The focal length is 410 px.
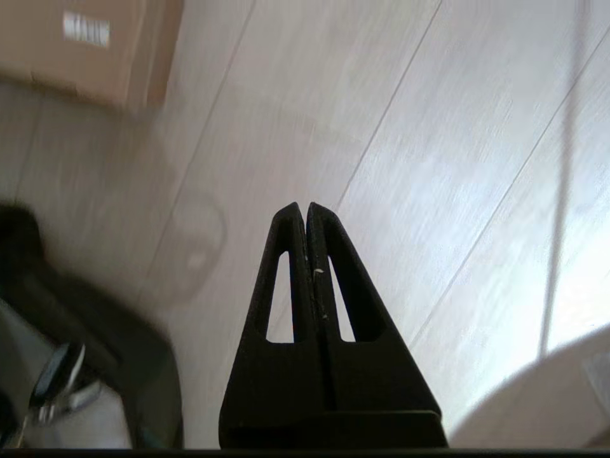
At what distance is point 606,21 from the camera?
1.657ft

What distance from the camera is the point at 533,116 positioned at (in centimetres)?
53.0

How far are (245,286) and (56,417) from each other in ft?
0.967

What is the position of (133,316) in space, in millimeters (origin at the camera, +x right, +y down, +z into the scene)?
(-245, 125, 568)

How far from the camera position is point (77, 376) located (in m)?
0.327

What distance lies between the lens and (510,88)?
0.519 m

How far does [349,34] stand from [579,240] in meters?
0.405

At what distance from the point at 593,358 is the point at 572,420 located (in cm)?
11.0

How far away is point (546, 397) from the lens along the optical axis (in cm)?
65.0

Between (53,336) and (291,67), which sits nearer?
(53,336)

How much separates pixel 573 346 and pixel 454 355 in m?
0.171

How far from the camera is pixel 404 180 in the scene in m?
0.545

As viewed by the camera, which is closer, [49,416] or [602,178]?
[49,416]

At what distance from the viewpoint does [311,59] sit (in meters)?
0.499

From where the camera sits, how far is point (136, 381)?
15.31 inches

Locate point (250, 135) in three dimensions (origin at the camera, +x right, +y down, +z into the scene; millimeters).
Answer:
(-71, -119, 519)

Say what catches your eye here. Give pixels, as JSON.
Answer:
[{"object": "shoebox", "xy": [53, 44]}]
